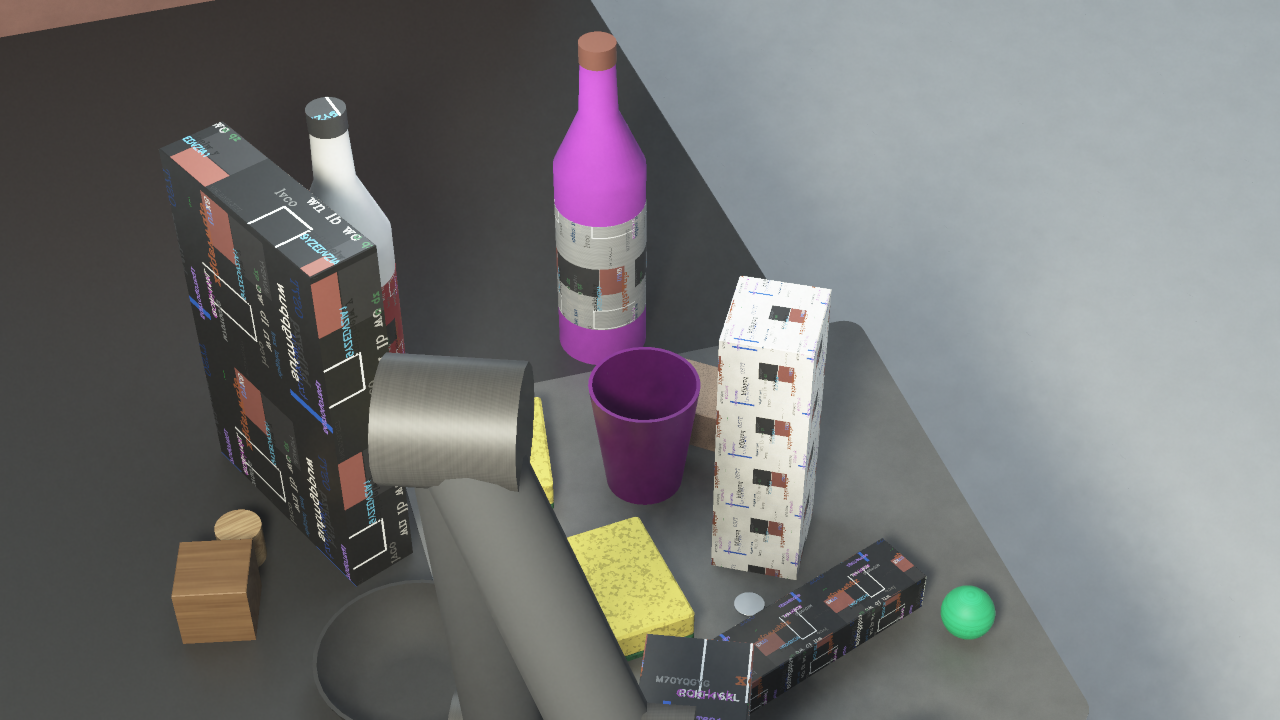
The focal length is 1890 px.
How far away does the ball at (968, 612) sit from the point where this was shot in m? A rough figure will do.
roughly 1.4 m
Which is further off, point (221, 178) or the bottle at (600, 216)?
the bottle at (600, 216)
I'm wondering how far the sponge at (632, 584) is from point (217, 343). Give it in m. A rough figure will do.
roughly 0.4 m
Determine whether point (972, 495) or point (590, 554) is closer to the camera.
point (590, 554)
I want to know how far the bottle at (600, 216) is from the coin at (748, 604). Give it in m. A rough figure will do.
roughly 0.3 m
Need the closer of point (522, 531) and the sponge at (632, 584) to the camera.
point (522, 531)
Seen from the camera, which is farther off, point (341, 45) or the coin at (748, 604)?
point (341, 45)
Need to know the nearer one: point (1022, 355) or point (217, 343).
point (217, 343)
